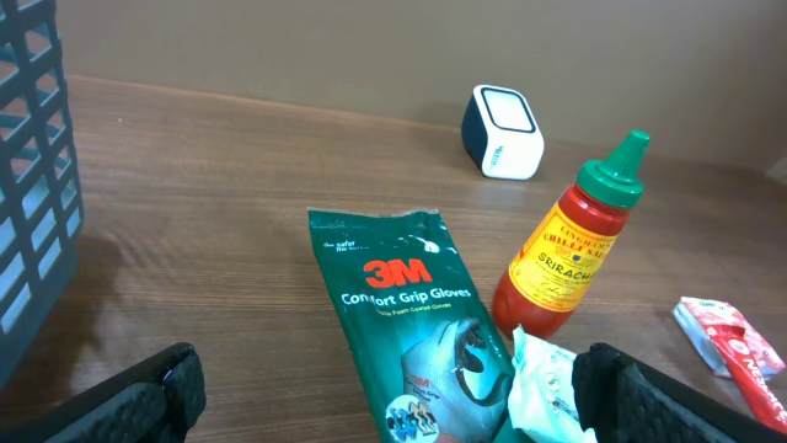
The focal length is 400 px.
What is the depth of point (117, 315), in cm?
27.5
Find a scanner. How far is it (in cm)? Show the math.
Pixel: (503, 131)
Edge pixels: (461, 128), (543, 138)
Size in pixels = √((543 − 461)² + (138 − 128)²) = 83 px
Real size ≈ 11.6 cm
Distance from the camera = focal length × real size / size in pixels = 400 × 11.6 / 83 = 55.9 cm
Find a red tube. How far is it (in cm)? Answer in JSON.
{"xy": [728, 341], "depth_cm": 35.2}
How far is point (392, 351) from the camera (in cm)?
27.5
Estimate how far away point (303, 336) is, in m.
0.294
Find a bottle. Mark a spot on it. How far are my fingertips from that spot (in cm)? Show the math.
Where the fingertips would meet: at (390, 363), depth ≈ 9.5 cm
Bottle: at (568, 256), depth ≈ 28.3 cm
Ahead = object depth − fingertip depth = 28.3 − 9.5 = 18.8 cm
Right of the fingertips ≈ 12.5 cm
Down from the fingertips ≈ -0.9 cm
Total distance = √(ahead² + right² + down²) = √(18.8² + 12.5² + (-0.9)²) = 22.6 cm
